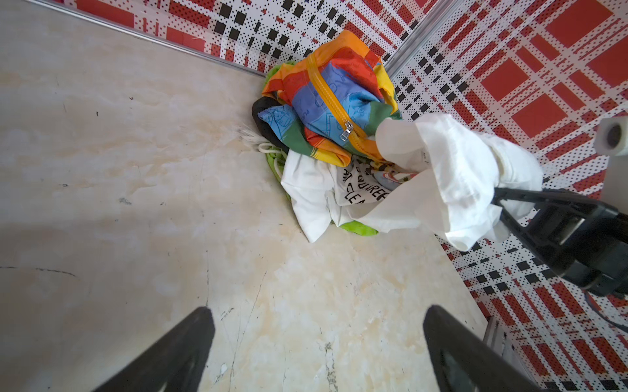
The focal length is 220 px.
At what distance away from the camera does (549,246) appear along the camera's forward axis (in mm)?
207

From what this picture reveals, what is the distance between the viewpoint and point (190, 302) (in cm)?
22.0

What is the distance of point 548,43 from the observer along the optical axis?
0.504 m

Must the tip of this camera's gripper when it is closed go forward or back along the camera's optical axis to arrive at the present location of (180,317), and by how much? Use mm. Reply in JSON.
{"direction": "forward", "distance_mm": 115}

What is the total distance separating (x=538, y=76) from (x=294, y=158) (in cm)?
61.9

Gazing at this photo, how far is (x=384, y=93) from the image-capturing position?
0.388 metres

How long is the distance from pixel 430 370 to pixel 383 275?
154 millimetres

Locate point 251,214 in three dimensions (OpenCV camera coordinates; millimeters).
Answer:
(-93, 27, 313)

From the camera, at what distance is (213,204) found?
28.6cm

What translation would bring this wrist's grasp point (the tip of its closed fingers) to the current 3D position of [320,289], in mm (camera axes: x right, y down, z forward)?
(5, 78, 224)

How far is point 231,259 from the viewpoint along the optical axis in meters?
0.264

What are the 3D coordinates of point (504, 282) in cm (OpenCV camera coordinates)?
(49.6, 21.8, 58.0)

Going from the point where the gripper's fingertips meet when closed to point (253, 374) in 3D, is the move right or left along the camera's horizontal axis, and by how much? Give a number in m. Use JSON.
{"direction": "left", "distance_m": 0.063}

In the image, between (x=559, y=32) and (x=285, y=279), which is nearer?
(x=285, y=279)

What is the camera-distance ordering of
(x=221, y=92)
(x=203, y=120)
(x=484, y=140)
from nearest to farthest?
(x=484, y=140)
(x=203, y=120)
(x=221, y=92)

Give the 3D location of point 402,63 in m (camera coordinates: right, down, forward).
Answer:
(0.275, -0.395, 0.711)

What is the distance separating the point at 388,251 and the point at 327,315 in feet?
0.702

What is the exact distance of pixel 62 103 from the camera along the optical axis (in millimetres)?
242

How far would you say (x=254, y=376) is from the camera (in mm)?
220

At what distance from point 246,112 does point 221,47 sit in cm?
18.5

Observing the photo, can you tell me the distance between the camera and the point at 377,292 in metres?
0.384

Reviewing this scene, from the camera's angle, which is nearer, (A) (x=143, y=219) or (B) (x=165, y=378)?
(B) (x=165, y=378)

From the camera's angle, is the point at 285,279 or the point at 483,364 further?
the point at 285,279

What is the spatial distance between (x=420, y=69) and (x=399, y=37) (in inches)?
4.37

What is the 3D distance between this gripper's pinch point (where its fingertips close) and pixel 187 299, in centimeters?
18.6

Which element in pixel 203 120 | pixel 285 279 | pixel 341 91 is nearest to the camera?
pixel 285 279

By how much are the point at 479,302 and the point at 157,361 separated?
2.593 ft
